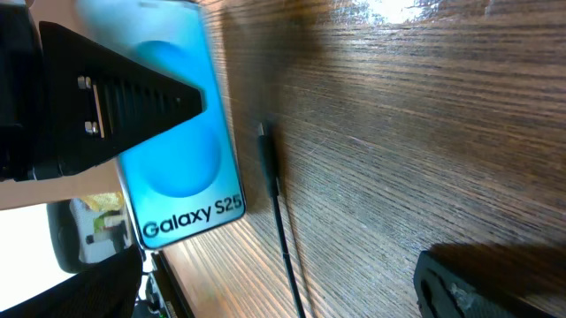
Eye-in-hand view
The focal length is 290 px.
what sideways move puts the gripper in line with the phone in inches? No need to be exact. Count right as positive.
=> -2
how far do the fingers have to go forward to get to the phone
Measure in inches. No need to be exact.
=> 3
